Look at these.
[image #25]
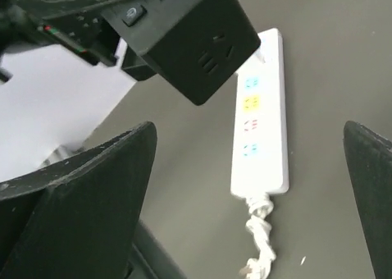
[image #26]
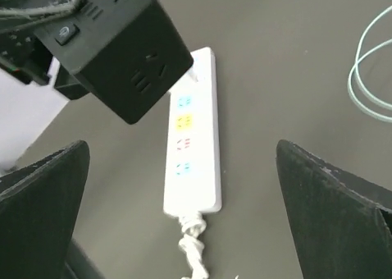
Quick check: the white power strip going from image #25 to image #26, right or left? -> left
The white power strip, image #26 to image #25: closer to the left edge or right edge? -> right edge
